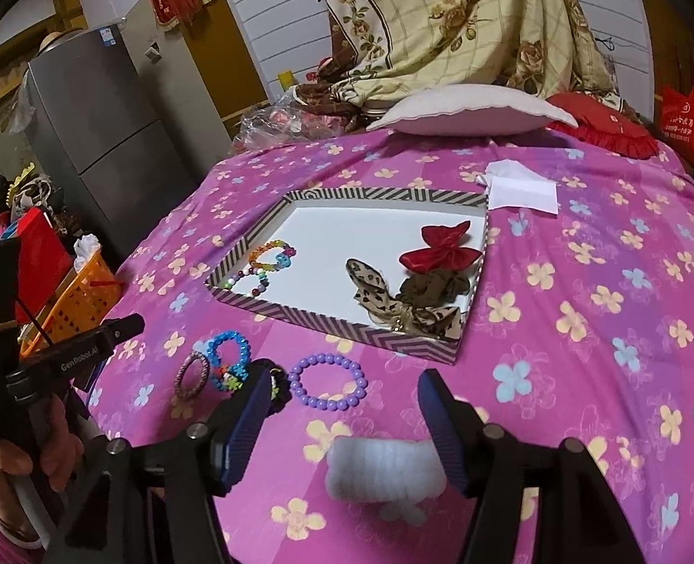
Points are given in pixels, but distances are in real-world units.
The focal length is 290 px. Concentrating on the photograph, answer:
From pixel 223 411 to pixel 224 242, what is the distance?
18.27 inches

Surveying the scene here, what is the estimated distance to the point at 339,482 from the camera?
0.163 m

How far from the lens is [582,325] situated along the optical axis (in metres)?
0.212

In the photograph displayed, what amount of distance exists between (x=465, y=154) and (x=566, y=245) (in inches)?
12.31

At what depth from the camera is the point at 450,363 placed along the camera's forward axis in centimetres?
23.4

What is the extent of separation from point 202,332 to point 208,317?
2.7 centimetres

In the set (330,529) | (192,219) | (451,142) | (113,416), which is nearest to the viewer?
(330,529)

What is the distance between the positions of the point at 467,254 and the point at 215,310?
33.2 centimetres

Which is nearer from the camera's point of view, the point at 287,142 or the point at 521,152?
the point at 521,152

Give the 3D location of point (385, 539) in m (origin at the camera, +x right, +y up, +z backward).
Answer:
(0.029, -0.185, -0.149)

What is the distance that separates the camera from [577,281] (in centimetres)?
25.1

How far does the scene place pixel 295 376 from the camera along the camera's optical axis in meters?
0.267

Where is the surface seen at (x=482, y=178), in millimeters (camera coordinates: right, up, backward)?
(213, 163, -404)

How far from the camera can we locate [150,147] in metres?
1.119

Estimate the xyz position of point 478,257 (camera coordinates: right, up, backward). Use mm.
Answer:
(132, 25, -274)

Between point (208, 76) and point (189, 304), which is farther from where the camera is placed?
point (208, 76)

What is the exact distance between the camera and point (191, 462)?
0.057 metres

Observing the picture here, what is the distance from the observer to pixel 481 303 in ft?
0.891

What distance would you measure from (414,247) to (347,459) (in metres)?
0.261

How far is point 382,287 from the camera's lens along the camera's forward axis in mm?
279

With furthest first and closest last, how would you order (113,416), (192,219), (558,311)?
(192,219) → (113,416) → (558,311)

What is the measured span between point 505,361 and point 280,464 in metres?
0.216

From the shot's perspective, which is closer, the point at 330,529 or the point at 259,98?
the point at 330,529
